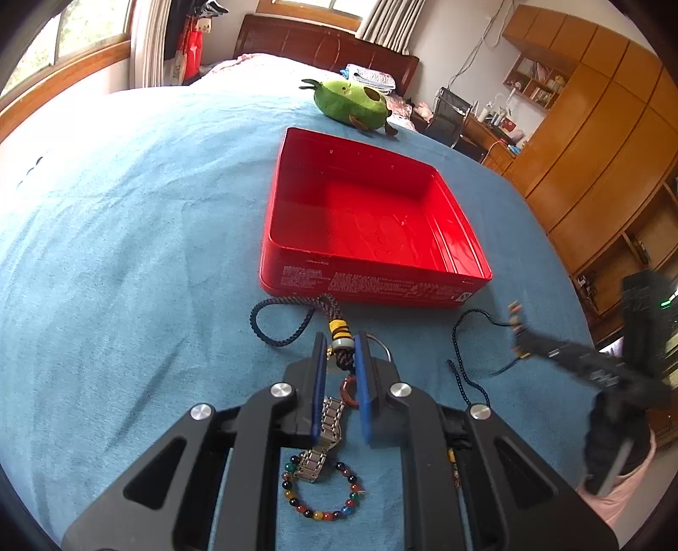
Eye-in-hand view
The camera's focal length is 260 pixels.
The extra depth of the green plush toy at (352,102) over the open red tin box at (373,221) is 12.5 centimetres.
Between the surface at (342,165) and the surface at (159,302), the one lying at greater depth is the surface at (342,165).
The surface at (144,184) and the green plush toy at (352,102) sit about 44.6 centimetres from each other.
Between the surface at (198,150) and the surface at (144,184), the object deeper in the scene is the surface at (198,150).
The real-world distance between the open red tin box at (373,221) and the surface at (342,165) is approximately 10.4 centimetres.
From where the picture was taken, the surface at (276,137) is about 40.2 centimetres away.
